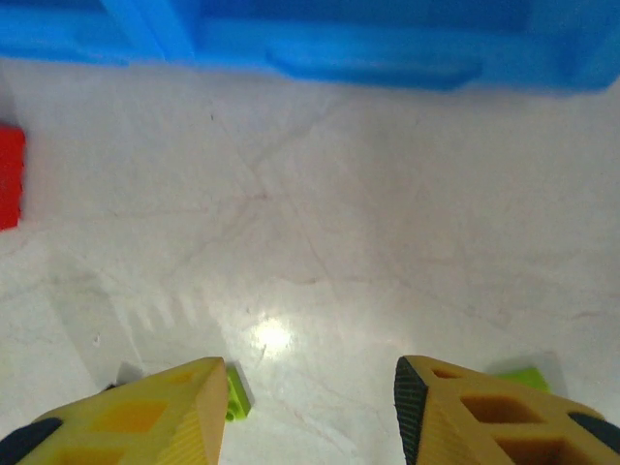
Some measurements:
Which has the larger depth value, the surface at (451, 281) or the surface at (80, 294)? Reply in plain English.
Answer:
The surface at (80, 294) is further away.
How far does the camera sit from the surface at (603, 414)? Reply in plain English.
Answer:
Its depth is about 20cm.
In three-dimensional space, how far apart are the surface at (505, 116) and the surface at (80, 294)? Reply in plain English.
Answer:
roughly 27cm
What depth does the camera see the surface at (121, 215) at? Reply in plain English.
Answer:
Around 23cm.
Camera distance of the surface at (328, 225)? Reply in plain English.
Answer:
21cm.
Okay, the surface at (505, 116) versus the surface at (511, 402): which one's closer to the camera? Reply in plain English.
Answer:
The surface at (511, 402) is nearer.
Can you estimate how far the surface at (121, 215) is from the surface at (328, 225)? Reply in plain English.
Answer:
Roughly 13cm.
